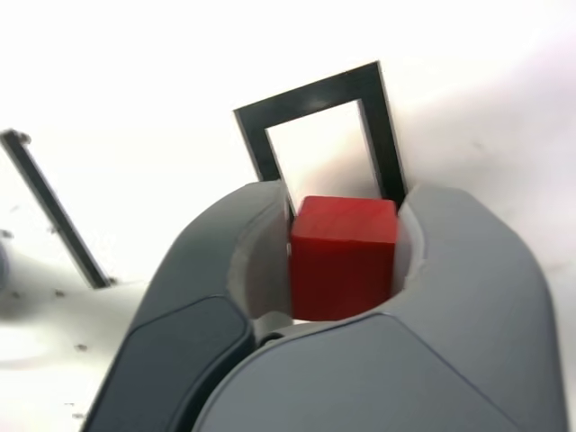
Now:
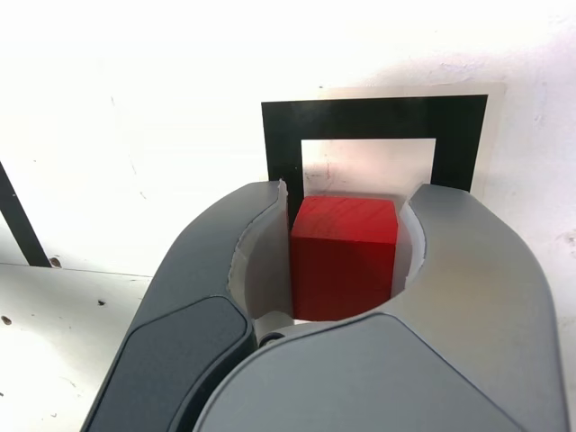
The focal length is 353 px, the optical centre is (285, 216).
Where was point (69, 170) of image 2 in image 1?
[112, 200]
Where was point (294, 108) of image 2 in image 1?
[255, 107]
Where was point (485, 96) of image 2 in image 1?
[377, 61]
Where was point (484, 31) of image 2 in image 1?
[360, 21]
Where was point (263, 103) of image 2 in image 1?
[235, 110]
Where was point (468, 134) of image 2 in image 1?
[377, 90]
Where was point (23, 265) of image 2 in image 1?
[89, 291]
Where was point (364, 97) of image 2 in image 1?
[299, 86]
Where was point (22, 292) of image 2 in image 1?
[90, 316]
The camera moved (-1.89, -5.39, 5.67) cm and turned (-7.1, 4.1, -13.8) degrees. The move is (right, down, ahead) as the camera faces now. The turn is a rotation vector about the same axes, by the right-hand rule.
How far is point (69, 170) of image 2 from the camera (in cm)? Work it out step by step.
Match in image 1: (112, 200)
Lens distortion: small
Without the rotation = (112, 200) rotated by (7.1, -4.1, 13.8) degrees = (90, 108)
Shift in y = 108 - 170 = -62 px
Pixels from centre = 108 - 216 = -108 px
Depth = (focal length * move down - pixels from centre * move ahead) / shift = (353 * (-5.39) - (-108) * 5.67) / (-62) = (-1902.67 - (-612.36)) / (-62) = -1290.31 / (-62) = 20.8 cm
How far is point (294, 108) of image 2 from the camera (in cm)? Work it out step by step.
Match in image 1: (255, 107)
Lens distortion: small
Without the rotation = (255, 107) rotated by (7.1, -4.1, 13.8) degrees = (261, 49)
Shift in y = 49 - 108 = -59 px
Pixels from centre = 49 - 216 = -167 px
Depth = (focal length * move down - pixels from centre * move ahead) / shift = (353 * (-5.39) - (-167) * 5.67) / (-59) = (-1902.67 - (-946.89)) / (-59) = -955.78 / (-59) = 16.2 cm
